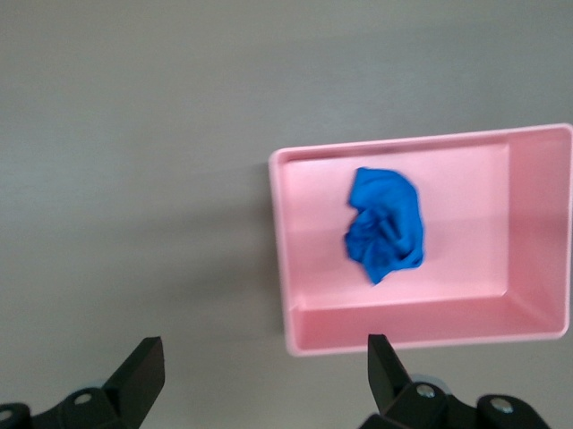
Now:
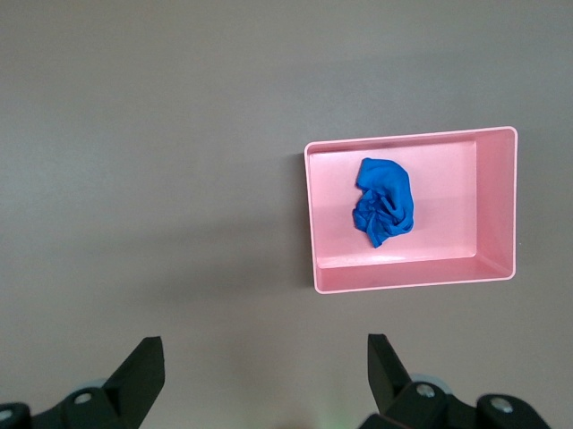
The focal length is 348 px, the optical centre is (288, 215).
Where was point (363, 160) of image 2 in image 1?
[358, 170]
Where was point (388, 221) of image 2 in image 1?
[391, 251]
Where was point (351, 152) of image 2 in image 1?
[341, 159]
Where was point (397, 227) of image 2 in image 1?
[402, 261]
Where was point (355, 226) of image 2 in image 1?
[348, 256]
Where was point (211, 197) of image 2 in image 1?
[160, 219]
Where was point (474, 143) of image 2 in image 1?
[507, 147]
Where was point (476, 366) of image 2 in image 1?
out of view
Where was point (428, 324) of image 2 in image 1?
[442, 381]
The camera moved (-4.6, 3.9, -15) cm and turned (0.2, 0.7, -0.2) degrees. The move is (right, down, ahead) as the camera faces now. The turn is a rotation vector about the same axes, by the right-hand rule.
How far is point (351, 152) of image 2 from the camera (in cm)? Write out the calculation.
In image 1: (341, 159)
Lens distortion: small
Without the rotation = (341, 159) rotated by (-0.2, -0.7, 0.2) degrees = (337, 161)
Parallax in x = 337 − 351 = -14 px
Pixels from centre = 337 − 288 = 49 px
Depth = (focal length × move right − pixels from centre × move ahead) / parallax = (348 × (-4.6) − 49 × (-15)) / (-14) = (-1600.8 − (-735)) / (-14) = -865.8 / (-14) = 61.8 cm
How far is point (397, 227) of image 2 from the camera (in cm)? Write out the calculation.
In image 1: (402, 261)
Lens distortion: small
Without the rotation = (402, 261) rotated by (-0.2, -0.7, 0.2) degrees = (397, 262)
Parallax in y = 262 − 227 = 35 px
Pixels from centre = 262 − 215 = 47 px
Depth = (focal length × move down − pixels from centre × move ahead) / parallax = (348 × 3.9 − 47 × (-15)) / 35 = (1357.2 − (-705)) / 35 = 2062.2 / 35 = 58.9 cm
